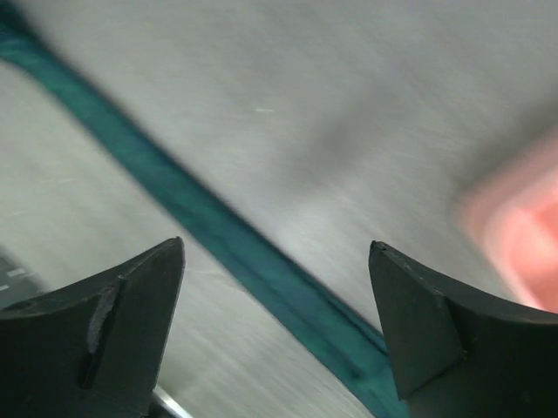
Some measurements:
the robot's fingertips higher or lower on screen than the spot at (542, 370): higher
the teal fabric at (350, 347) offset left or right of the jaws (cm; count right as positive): 7.2
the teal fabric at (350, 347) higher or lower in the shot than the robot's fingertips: lower
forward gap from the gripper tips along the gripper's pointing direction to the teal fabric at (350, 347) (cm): 2.9
